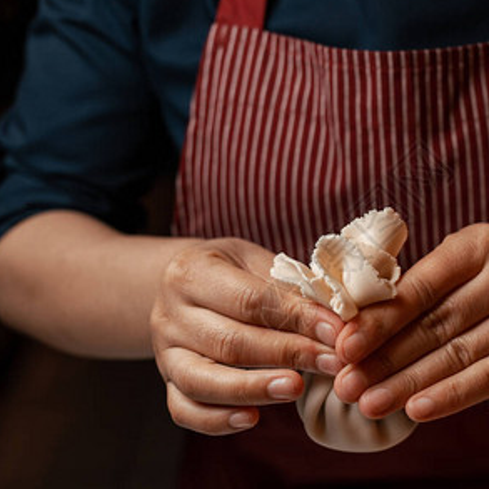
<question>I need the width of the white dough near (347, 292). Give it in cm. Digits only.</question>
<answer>5.4</answer>
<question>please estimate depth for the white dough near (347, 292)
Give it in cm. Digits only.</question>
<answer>49.9</answer>
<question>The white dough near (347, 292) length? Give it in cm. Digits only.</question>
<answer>10.0</answer>
